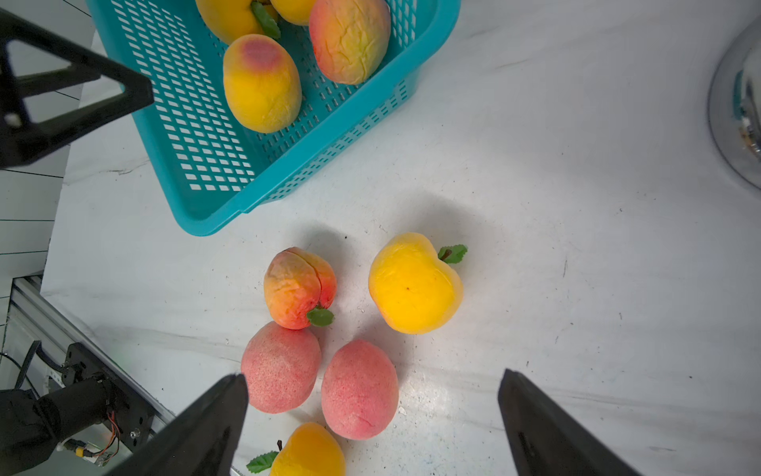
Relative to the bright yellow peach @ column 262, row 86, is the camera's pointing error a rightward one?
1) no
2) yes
2)

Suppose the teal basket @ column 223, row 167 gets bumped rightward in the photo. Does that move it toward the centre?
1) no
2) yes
2)

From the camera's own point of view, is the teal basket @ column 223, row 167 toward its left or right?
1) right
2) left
2)

